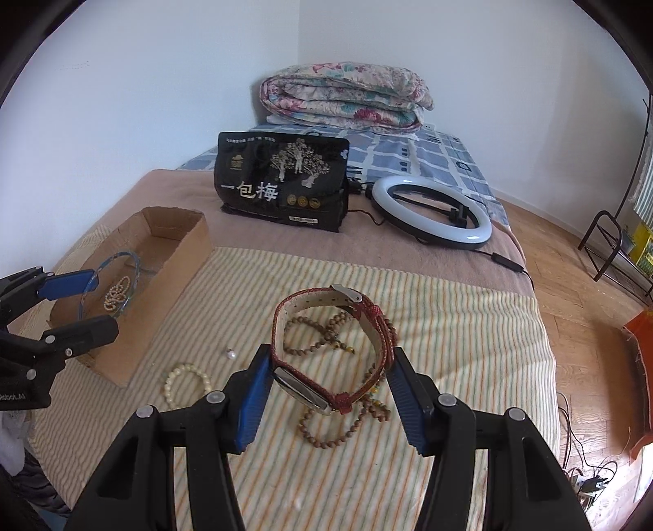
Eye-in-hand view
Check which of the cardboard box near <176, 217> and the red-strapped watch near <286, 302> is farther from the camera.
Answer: the cardboard box
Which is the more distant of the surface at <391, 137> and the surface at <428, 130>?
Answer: the surface at <428, 130>
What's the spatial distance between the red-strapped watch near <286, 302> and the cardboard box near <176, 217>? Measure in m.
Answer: approx. 0.328 meters
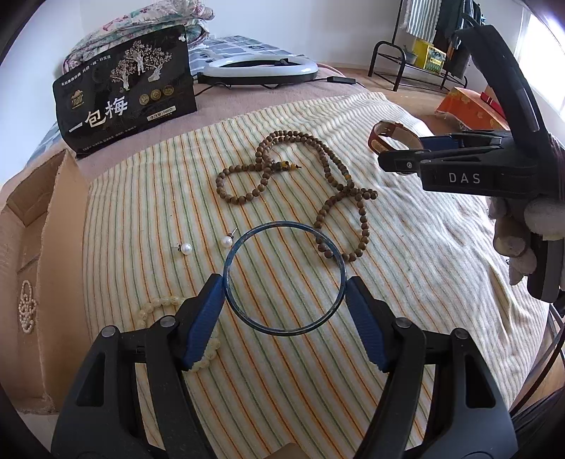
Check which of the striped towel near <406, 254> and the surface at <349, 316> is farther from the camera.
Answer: the striped towel near <406, 254>
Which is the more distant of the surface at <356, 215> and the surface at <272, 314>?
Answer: the surface at <356, 215>
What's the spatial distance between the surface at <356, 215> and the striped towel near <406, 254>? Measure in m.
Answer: approx. 0.057 meters
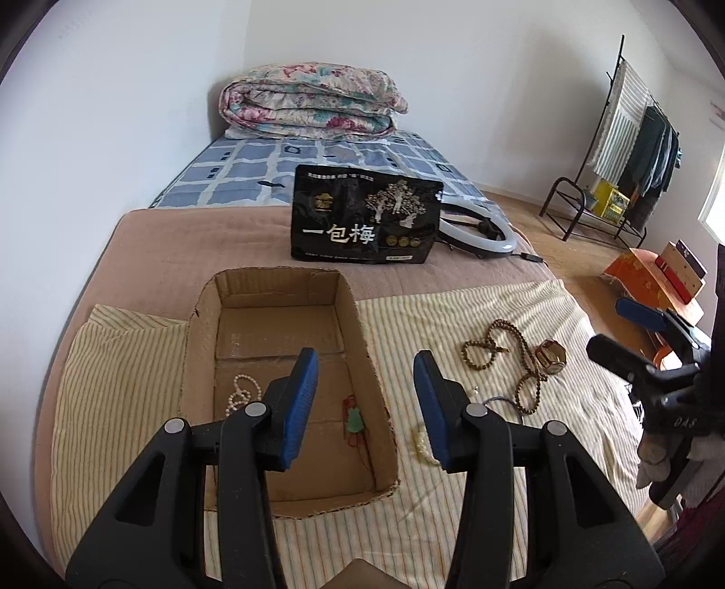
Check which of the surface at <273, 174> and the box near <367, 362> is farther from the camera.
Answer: the surface at <273, 174>
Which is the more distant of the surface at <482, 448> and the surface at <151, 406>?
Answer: the surface at <151, 406>
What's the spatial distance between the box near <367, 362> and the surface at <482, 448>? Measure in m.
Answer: approx. 0.207 meters
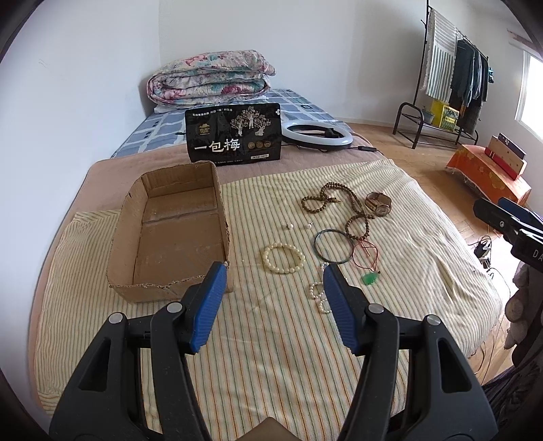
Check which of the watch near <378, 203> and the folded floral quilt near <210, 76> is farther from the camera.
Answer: the folded floral quilt
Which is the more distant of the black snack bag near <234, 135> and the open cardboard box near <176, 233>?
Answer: the black snack bag
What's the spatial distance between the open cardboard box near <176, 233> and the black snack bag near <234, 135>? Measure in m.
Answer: approx. 0.281 meters
